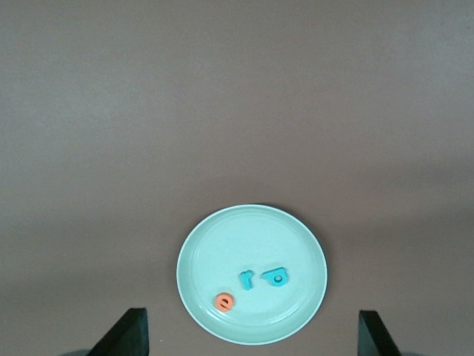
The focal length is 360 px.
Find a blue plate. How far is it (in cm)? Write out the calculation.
Pixel: (252, 267)
Endpoints: (177, 274), (326, 274)
Size in the image = 326 - 177 = 149 px
True size: about 19.7 cm
Distance = focal length * true size / size in the image = 360 * 19.7 / 149 = 47.6 cm
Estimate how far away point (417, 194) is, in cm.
47.5
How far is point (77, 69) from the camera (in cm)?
44.5
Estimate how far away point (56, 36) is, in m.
0.438
